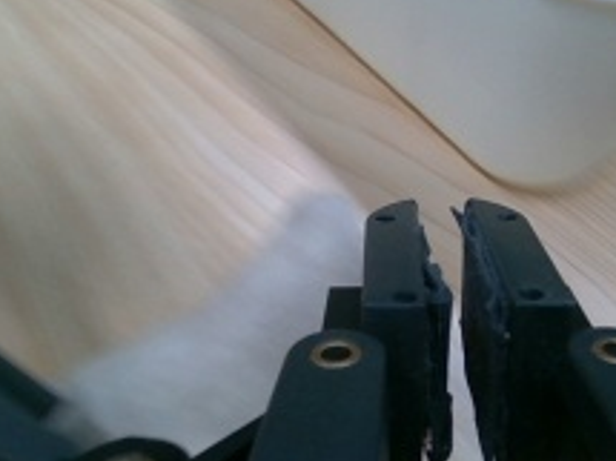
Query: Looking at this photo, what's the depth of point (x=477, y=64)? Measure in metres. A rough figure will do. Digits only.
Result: 0.16
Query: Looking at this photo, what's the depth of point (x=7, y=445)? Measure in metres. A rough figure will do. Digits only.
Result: 0.11
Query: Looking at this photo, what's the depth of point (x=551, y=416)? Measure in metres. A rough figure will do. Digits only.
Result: 0.07
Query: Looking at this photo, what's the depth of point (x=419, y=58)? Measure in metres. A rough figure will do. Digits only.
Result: 0.19
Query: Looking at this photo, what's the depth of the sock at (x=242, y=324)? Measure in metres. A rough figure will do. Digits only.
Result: 0.16
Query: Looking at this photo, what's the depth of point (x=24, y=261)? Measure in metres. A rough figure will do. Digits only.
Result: 0.18
